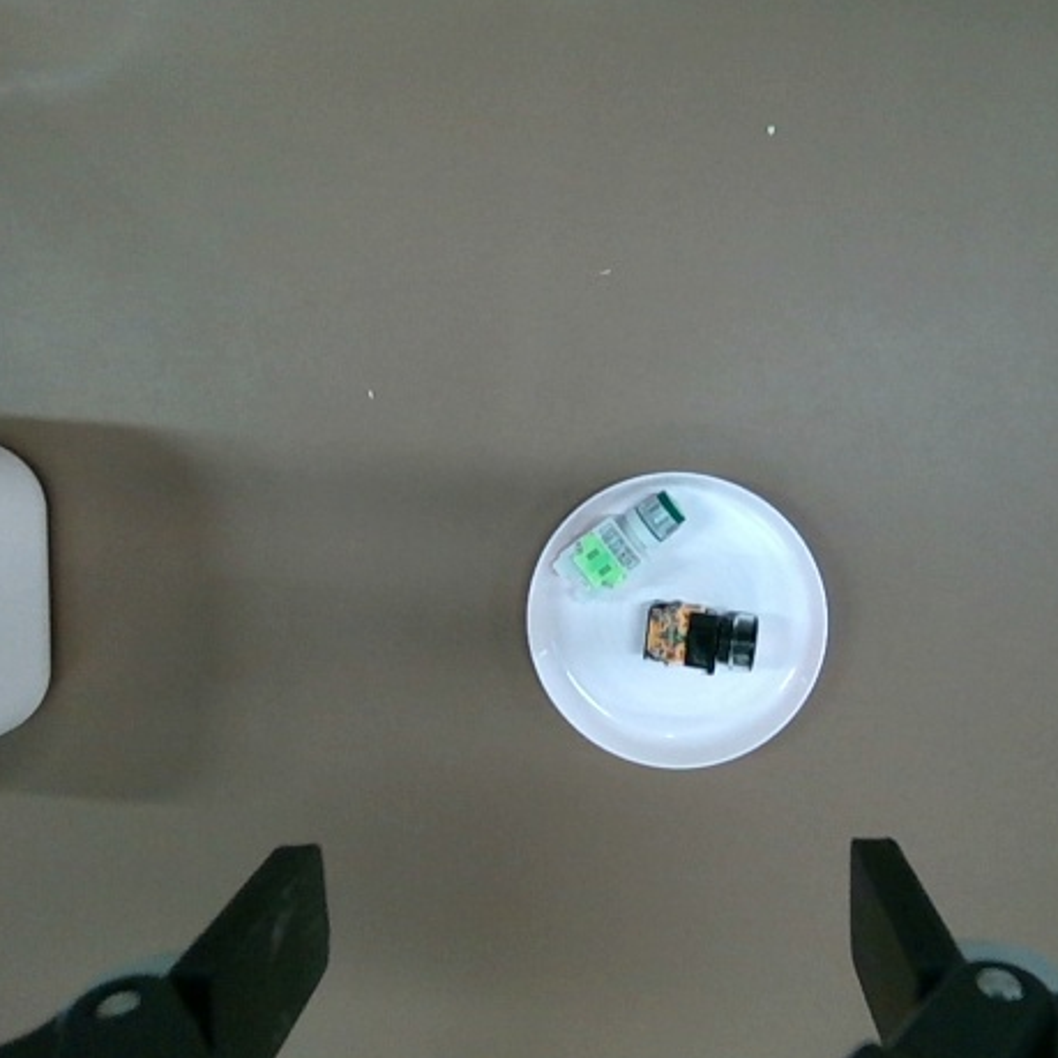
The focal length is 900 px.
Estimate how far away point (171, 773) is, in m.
0.60
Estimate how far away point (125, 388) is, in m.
0.58
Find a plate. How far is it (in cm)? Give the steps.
Pixel: (736, 558)
Edge pixels: (529, 621), (826, 621)
Apparent span = 826 − 529 = 297 px
Real span ≈ 18.4 cm
Depth = focal length × real span / apparent span = 900 × 18.4 / 297 = 55.8 cm
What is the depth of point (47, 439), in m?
0.59
